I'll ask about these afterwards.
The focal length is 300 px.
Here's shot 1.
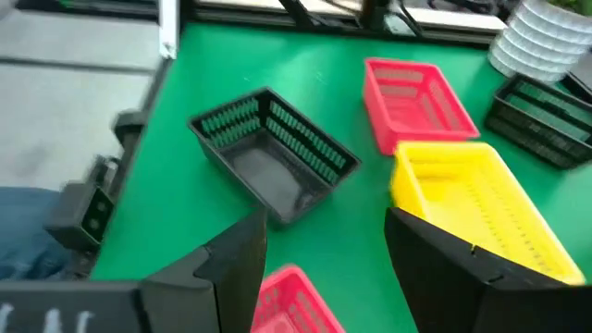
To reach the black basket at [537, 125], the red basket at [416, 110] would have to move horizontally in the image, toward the right.
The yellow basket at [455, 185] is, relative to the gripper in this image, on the right.
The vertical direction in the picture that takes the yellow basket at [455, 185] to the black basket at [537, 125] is up.
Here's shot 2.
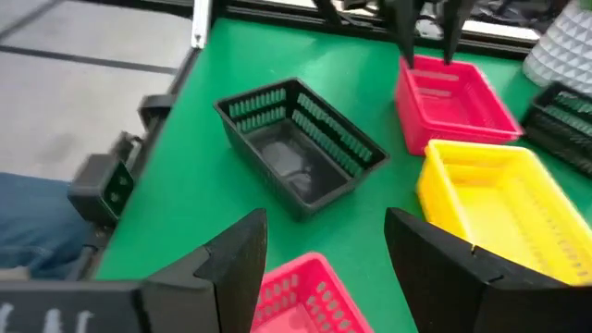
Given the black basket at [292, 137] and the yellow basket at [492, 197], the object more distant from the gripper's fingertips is the yellow basket.
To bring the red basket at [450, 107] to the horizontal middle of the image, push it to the left.
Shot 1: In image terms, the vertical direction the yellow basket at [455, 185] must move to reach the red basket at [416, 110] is up.
